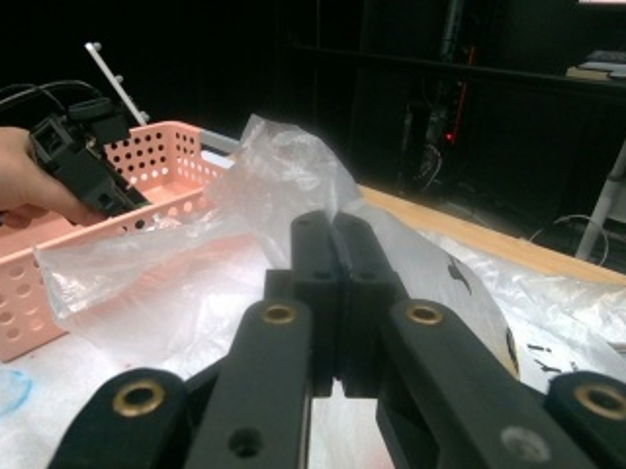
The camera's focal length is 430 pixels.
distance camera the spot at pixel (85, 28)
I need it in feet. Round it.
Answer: The depth is 3 ft.
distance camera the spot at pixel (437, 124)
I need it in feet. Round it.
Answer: The depth is 6 ft.
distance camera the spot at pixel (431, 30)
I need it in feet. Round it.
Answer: The depth is 6 ft.
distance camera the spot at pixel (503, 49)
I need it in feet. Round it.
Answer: The depth is 6 ft.
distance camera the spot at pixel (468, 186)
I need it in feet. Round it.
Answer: The depth is 6 ft.
